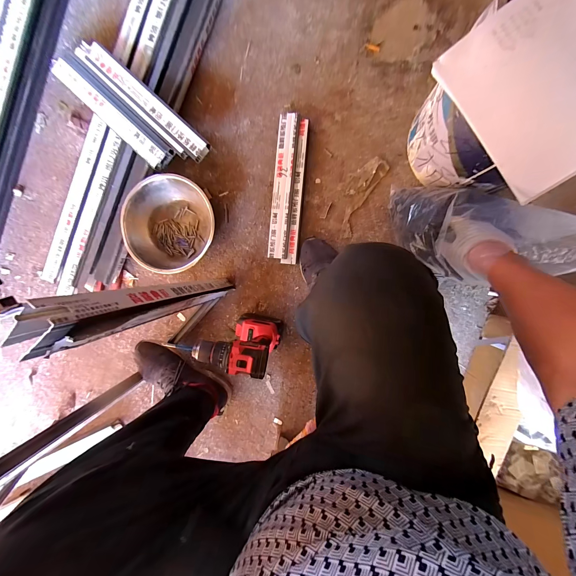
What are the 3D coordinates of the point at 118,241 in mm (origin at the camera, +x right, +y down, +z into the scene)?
(-438, -121, 671)

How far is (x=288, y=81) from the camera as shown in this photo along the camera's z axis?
0.651 m

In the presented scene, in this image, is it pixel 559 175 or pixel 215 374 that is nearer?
pixel 559 175

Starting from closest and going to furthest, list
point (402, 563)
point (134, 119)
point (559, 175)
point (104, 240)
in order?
point (402, 563), point (559, 175), point (134, 119), point (104, 240)

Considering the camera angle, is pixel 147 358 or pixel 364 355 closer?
pixel 364 355

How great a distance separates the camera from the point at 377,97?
24.97 inches

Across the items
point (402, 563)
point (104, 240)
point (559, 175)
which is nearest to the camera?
point (402, 563)

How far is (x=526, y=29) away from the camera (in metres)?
0.303

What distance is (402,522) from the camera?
0.240 m

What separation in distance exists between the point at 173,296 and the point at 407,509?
1.261 ft

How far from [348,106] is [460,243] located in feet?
1.456

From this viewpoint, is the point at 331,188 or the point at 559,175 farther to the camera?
the point at 331,188

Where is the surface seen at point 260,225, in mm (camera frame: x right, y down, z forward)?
(-73, -168, 692)

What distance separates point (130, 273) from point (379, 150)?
73.7 cm

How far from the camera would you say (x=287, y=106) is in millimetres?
657

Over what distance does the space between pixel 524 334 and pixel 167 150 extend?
74.7 cm

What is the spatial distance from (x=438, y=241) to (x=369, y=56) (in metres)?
0.491

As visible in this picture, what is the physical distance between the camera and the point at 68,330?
0.224 metres

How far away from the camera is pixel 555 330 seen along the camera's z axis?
27.3 centimetres

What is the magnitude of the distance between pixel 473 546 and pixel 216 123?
87.7 cm

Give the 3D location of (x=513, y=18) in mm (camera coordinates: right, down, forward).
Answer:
(263, -316, 303)

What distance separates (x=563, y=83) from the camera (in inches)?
11.73

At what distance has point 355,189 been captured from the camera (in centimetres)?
65.7
